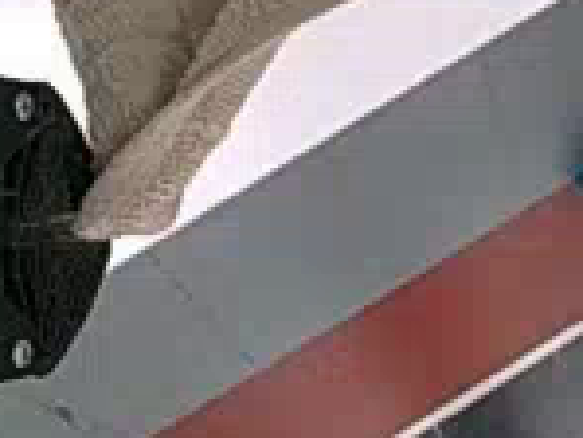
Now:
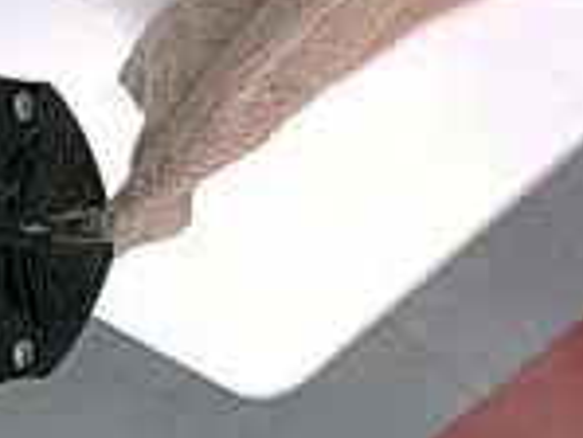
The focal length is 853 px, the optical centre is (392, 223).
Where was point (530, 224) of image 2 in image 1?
[332, 205]
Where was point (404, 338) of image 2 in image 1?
[189, 299]
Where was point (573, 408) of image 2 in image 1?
[350, 391]
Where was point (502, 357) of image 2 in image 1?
[287, 332]
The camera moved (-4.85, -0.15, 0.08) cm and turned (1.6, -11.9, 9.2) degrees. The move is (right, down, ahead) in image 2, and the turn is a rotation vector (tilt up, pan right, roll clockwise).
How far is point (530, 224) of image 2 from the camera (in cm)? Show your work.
Same point in image 1: (332, 205)
Lens distortion: small
Without the rotation = (332, 205) rotated by (-1.6, 11.9, -9.2) degrees = (509, 224)
Parallax in x = 509 − 530 = -21 px
Pixels from centre = 509 − 392 = 117 px
Depth = (focal length × move right − pixels from centre × move ahead) ÷ parallax = (853 × (-4.85) − 117 × 0.08) ÷ (-21) = (-4137.05 − 9.36) ÷ (-21) = -4146.41 ÷ (-21) = 197.4 cm
